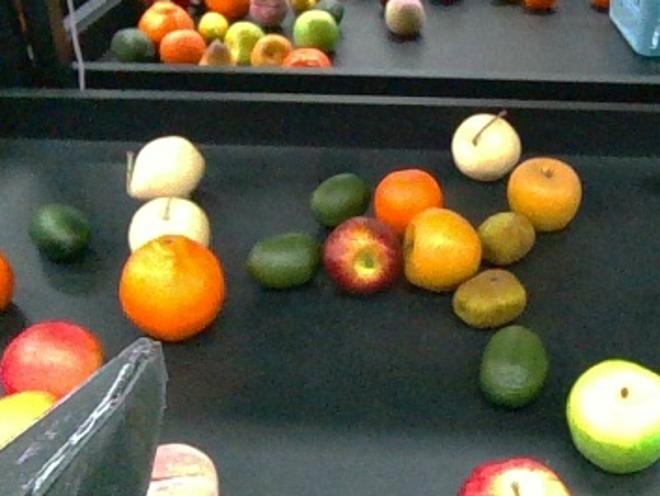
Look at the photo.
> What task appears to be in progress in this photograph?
Picking or sorting fruit
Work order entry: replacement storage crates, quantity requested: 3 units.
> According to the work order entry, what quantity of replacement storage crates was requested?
3 units
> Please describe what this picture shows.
Assorted fruit, including what appear to be apples, oranges, avocados, pears and kiwis, is spread over a dark surface, with part of a gripper at the lower left and more fruit in the background.
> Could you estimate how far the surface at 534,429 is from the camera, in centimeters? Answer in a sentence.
The distance from the camera to the surface at 534,429 comes out to 62.0 cm.
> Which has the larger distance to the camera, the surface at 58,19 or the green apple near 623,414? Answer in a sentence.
Between the surface at 58,19 and the green apple near 623,414, the greater distance from the camera belongs to the surface at 58,19.
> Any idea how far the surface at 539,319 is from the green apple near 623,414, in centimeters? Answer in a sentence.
Taking depth into account, the surface at 539,319 and the green apple near 623,414 are 18.4 cm apart.
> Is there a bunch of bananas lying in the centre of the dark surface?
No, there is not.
